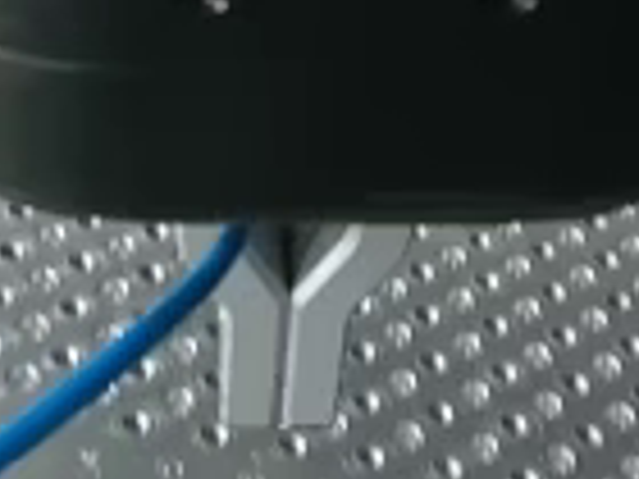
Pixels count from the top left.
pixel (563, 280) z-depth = 0.43 m
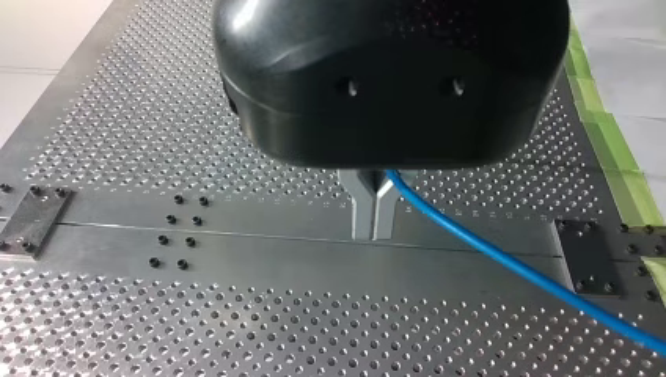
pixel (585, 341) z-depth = 0.47 m
